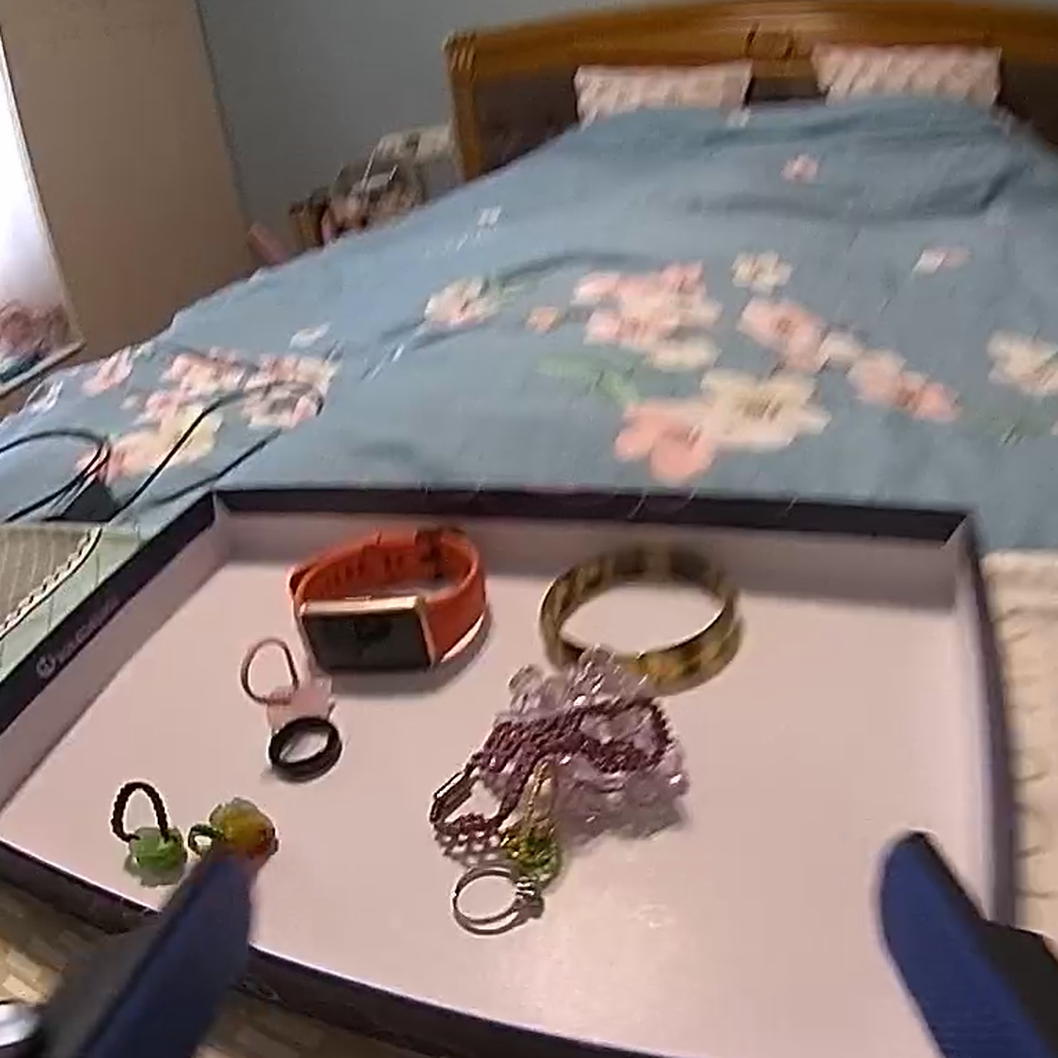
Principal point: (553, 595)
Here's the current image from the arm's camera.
Input: Along the camera axes (x right, y down, z forward), how far is the orange watch from the camera in each direction? Give signed values in meters.
Output: -0.052, -0.007, 0.257
